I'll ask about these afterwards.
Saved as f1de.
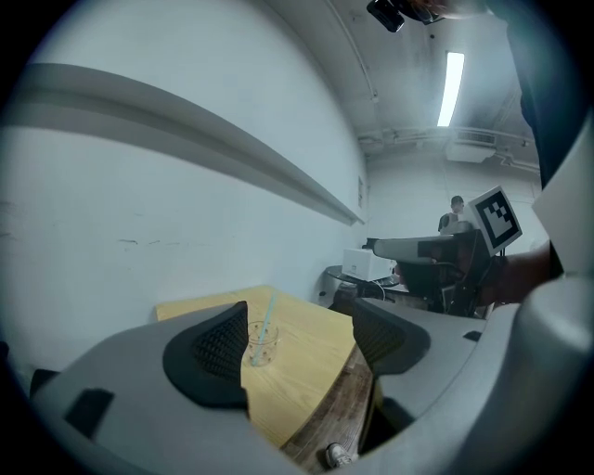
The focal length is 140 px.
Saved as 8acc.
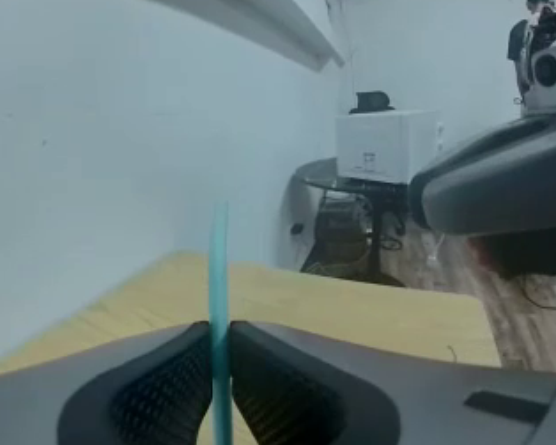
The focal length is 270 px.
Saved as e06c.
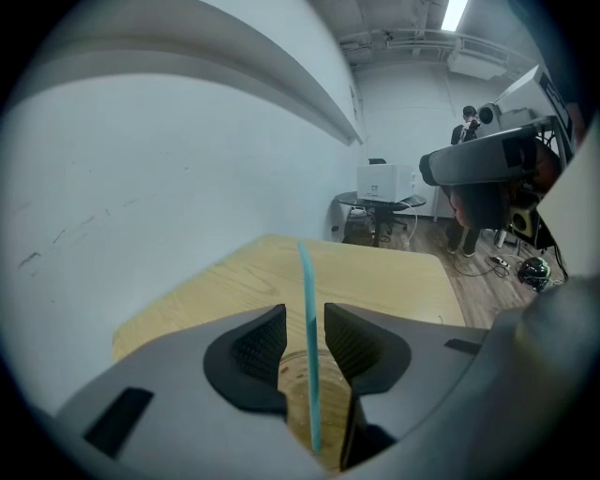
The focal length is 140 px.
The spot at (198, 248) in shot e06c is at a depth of 35.6 centimeters.
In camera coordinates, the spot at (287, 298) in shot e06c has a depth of 26.1 centimeters.
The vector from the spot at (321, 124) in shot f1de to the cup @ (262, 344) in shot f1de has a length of 148.3 centimeters.
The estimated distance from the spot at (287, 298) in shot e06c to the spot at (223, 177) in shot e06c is 40.2 centimeters.
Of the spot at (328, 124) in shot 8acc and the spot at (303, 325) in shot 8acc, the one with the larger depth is the spot at (328, 124) in shot 8acc.
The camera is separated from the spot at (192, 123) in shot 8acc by 62.1 centimeters.
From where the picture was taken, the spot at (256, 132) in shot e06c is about 46.7 centimeters away.
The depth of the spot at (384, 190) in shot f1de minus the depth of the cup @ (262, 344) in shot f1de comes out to 236.6 centimeters.
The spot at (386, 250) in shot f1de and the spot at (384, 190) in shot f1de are 316.0 centimeters apart.
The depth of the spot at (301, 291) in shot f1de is 120.9 centimeters.
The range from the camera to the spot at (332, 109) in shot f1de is 124.6 centimeters.
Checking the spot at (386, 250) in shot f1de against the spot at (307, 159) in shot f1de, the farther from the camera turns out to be the spot at (307, 159) in shot f1de.
